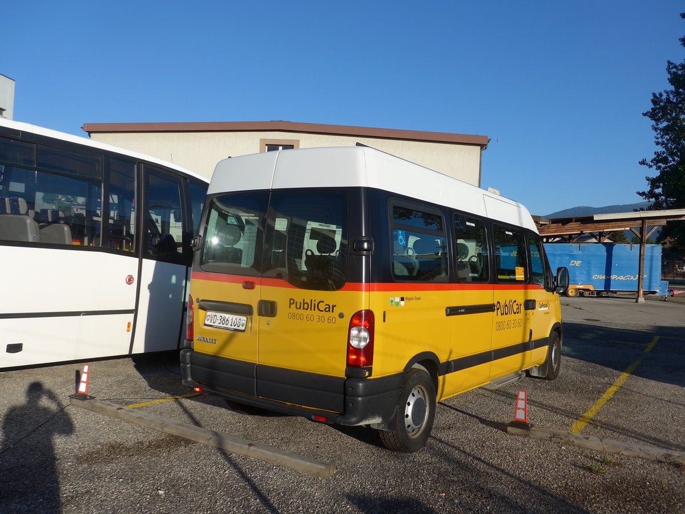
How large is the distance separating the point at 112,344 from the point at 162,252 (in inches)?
57.6

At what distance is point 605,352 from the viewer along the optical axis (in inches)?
449

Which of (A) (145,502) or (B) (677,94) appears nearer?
(A) (145,502)

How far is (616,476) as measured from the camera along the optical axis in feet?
14.3

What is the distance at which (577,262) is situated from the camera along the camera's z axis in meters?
30.7

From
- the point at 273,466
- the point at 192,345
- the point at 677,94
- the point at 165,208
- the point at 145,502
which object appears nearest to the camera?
the point at 145,502

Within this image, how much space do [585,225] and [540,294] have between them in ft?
75.4

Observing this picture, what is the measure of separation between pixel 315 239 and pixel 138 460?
2.31 m

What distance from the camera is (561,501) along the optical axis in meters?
3.82

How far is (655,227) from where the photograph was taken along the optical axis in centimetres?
2905

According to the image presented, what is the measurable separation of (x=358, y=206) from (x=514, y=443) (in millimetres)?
2823

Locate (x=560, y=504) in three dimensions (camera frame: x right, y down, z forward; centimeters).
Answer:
(156, 177, 377)

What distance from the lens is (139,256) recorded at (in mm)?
7227

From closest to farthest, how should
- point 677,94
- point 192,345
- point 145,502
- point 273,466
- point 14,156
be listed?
point 145,502 → point 273,466 → point 192,345 → point 14,156 → point 677,94

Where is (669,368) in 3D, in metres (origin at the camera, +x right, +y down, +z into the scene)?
(5.96, 2.03, 9.58)

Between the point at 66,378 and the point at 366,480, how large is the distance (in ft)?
16.3

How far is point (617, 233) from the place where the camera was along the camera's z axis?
79000 mm

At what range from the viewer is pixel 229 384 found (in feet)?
15.4

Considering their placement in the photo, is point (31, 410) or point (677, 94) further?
point (677, 94)

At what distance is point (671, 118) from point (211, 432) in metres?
45.2

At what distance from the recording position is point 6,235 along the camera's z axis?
5855mm

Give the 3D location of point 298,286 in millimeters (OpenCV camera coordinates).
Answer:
(-364, 250, 4383)
